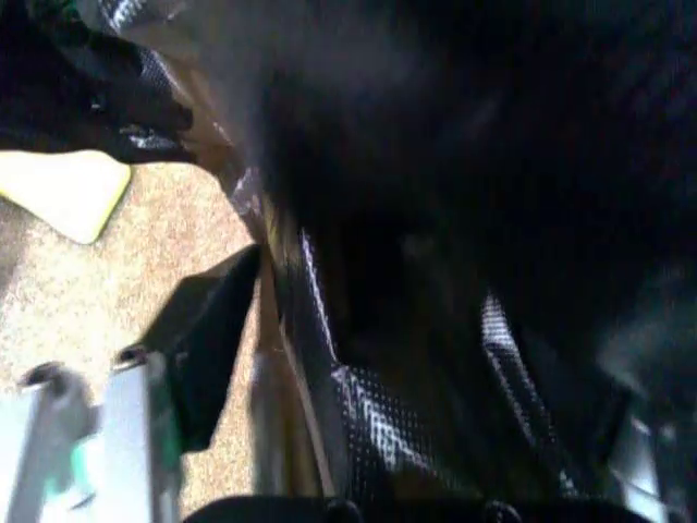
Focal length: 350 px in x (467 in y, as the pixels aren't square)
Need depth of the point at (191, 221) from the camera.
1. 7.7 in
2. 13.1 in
2. 13.1 in
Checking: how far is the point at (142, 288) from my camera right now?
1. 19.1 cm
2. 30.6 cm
2. 30.6 cm
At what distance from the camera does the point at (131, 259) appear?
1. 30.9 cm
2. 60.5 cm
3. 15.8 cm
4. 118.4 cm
1. 30.9 cm
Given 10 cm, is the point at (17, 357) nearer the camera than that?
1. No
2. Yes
1. No
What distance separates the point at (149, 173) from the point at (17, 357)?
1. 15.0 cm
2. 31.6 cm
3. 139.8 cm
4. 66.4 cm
1. 15.0 cm
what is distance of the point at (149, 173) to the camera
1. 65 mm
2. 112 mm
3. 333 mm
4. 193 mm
3. 333 mm
